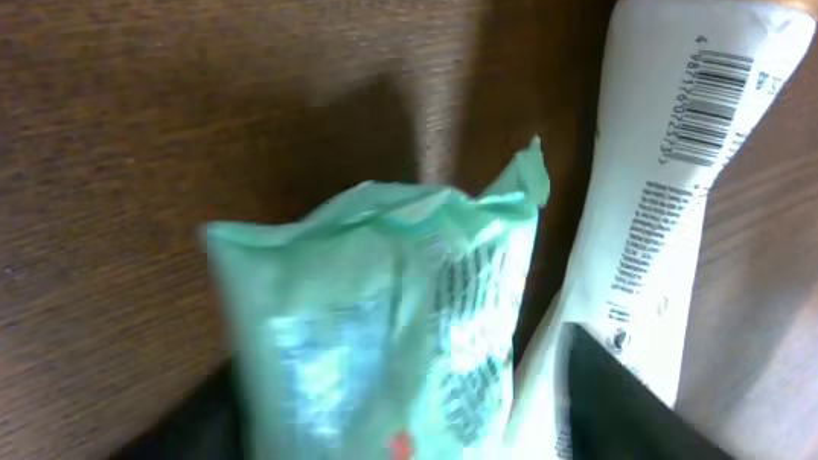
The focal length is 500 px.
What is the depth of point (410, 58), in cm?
12.2
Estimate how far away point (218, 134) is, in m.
0.104
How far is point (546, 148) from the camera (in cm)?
15.2
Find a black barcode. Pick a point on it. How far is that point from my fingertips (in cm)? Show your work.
Where the fingertips would meet: at (398, 361), depth ≈ 9.5 cm
Black barcode: at (718, 70), depth ≈ 11.4 cm
Forward = object depth - fingertip depth = 11.4 - 9.5 = 1.9 cm
Right of the fingertips ≈ 7.4 cm
Down from the fingertips ≈ -6.1 cm
Straight-line distance = √(forward² + right² + down²) = √(1.9² + 7.4² + (-6.1)²) = 9.8 cm
